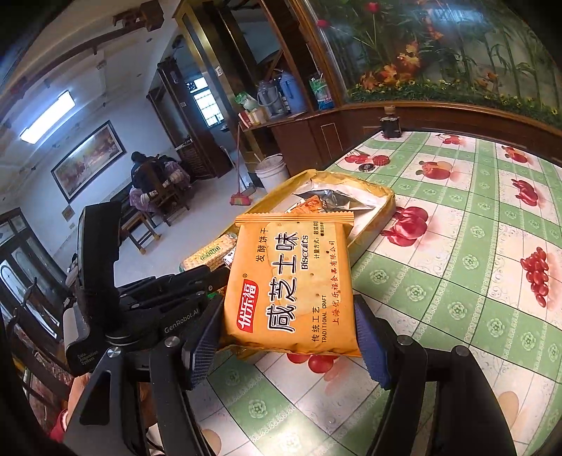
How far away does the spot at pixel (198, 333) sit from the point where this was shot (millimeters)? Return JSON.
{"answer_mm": 80}

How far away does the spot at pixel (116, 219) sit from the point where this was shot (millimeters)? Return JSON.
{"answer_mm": 104}

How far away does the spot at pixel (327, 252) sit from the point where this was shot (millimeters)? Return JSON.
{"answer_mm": 123}

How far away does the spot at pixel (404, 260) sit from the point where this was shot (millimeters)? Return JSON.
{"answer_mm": 231}

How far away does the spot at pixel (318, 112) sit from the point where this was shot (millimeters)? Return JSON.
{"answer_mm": 1323}

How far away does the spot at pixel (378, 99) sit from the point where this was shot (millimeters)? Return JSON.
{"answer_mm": 1038}

